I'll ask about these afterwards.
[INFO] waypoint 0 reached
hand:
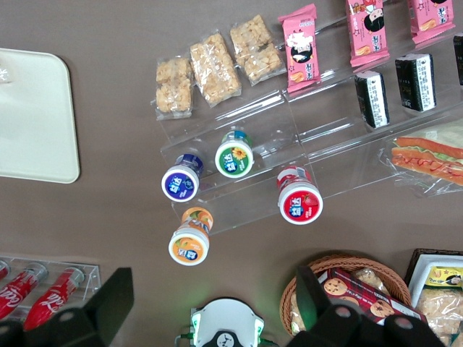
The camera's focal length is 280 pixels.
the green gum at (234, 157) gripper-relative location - Right: 8 mm, up: 44 mm, forward: 258 mm
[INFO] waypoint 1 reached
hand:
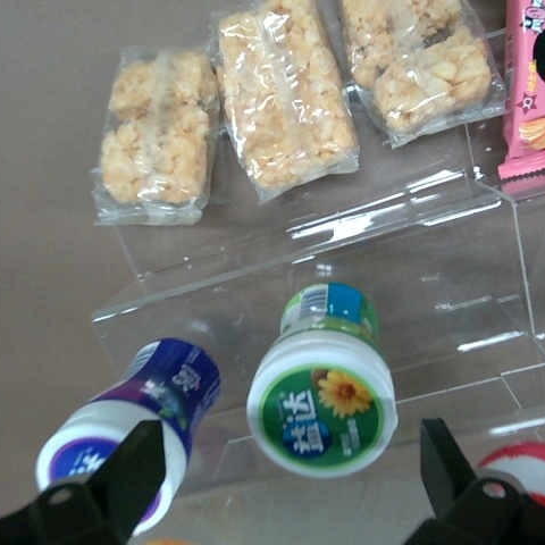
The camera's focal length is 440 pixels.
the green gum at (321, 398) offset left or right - Right: 9 mm
